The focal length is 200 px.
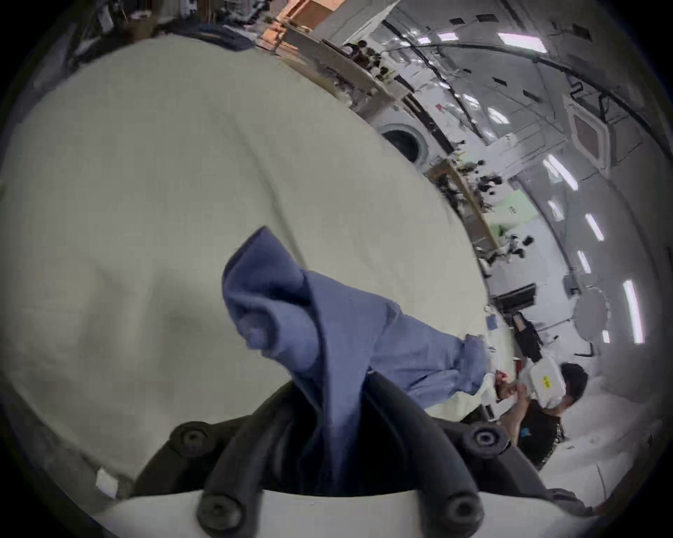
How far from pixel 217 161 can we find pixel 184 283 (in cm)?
15.9

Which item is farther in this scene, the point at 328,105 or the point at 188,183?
the point at 328,105

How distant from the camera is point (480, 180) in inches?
135.49

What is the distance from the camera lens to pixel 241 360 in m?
0.16

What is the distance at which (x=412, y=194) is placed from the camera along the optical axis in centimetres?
65.4

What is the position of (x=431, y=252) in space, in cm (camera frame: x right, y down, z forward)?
(28.0, -5.1, 54.9)

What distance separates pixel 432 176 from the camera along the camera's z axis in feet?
4.68

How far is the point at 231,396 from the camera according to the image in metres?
0.14

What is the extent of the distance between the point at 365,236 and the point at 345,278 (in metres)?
0.11

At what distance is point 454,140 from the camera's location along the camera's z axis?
529.7 centimetres

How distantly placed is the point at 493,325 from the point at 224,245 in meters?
1.15

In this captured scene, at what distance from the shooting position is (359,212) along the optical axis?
36.3 centimetres

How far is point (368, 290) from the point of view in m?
0.30

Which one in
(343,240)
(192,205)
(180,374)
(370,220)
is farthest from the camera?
(370,220)

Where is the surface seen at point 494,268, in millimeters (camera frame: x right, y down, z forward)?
(3699, -20, 3740)

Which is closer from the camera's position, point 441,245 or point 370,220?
point 370,220

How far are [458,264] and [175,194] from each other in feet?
2.94

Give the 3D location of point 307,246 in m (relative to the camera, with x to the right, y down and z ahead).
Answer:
(-0.038, -0.030, 0.253)

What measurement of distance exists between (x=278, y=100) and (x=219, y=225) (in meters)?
0.39

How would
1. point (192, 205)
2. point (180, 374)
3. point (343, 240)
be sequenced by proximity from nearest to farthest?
point (180, 374)
point (192, 205)
point (343, 240)

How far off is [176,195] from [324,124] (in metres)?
0.44

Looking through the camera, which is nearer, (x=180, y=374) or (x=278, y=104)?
(x=180, y=374)

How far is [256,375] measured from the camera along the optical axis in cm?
15.8
